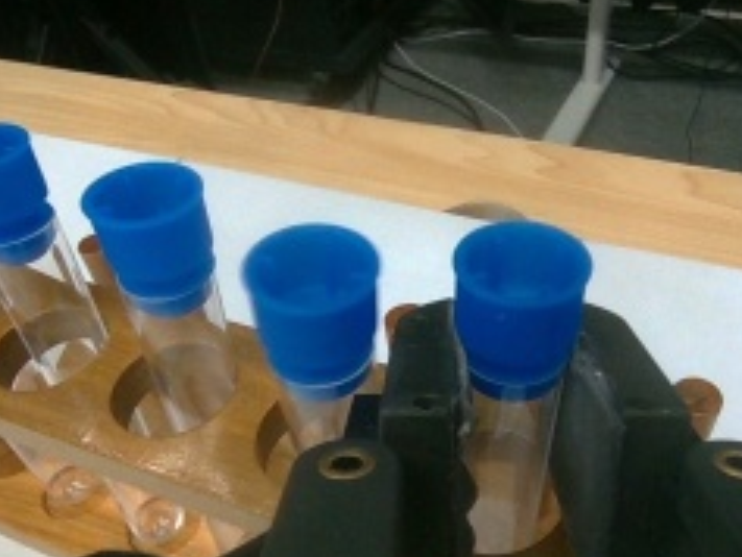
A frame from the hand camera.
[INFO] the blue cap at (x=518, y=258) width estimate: 1.3 cm
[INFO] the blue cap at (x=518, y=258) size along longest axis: 1.9 cm
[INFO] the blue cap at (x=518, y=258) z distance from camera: 7.2 cm
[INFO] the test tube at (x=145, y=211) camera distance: 9.7 cm
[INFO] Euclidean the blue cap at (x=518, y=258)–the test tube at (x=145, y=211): 5.6 cm
